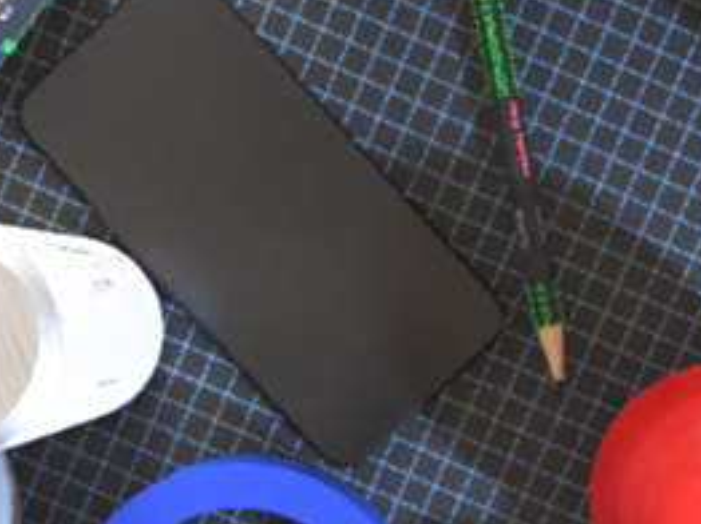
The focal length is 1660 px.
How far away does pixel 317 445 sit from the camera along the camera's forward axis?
48.3cm

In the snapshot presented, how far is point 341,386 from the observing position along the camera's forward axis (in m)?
0.483

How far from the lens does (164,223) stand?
0.487m

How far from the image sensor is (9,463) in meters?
0.496

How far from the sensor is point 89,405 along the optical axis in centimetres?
42.3

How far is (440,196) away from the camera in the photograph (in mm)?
491

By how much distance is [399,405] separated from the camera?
18.99 inches
